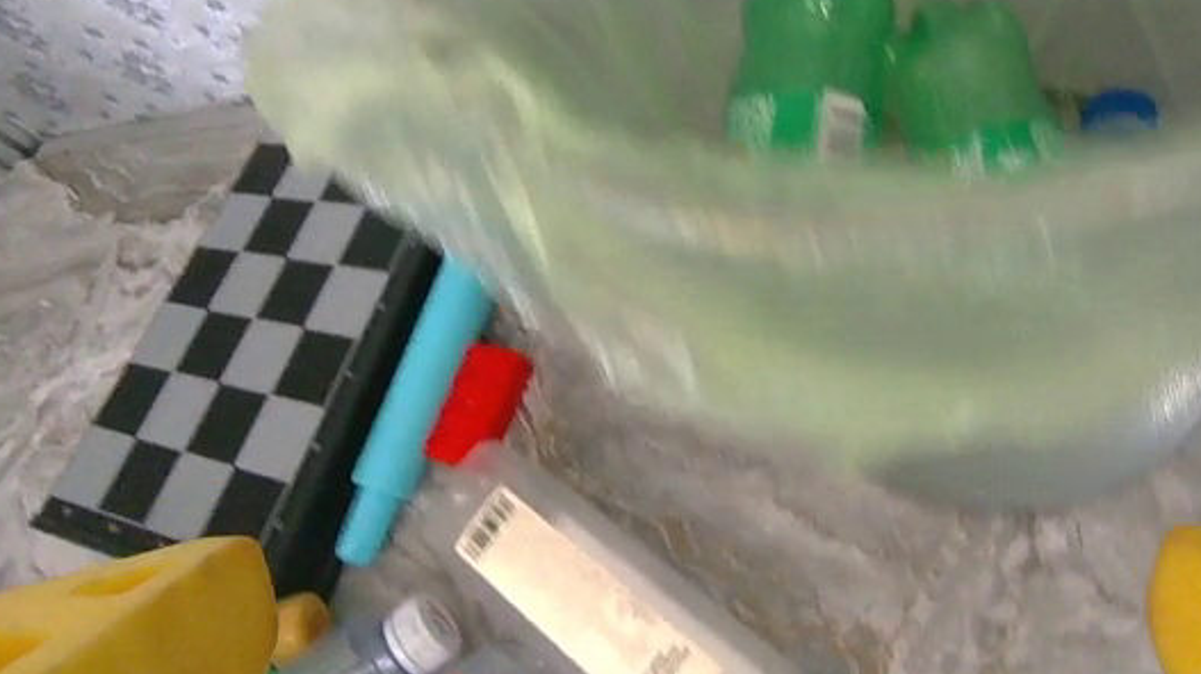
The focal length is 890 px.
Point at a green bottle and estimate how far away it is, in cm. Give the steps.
Location: (807, 85)
Endpoints: (746, 35), (883, 57)
Span in pixels = sqrt((883 - 746)^2 + (57 - 35)^2) = 139 px
Physical span ≈ 5.4 cm
Distance from the camera = focal length * physical span / span in pixels = 890 * 5.4 / 139 = 34.6 cm
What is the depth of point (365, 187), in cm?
14.3
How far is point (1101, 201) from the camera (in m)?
0.120
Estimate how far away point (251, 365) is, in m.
0.487
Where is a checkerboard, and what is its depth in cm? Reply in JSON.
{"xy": [231, 426], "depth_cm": 46.9}
